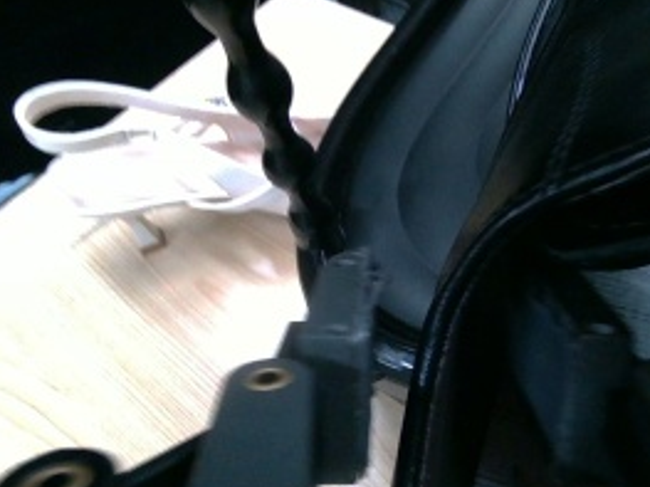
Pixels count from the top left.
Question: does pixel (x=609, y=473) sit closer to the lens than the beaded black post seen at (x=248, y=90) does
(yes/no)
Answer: yes

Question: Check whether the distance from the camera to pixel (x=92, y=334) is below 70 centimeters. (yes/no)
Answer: yes

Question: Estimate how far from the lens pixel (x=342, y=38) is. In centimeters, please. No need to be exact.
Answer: 44 centimeters

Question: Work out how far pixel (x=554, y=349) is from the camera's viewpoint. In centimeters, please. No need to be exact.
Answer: 7 centimeters

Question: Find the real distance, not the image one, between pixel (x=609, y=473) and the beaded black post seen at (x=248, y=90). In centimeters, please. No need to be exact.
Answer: 11 centimeters

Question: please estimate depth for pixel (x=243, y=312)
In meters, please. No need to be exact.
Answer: 0.31 meters

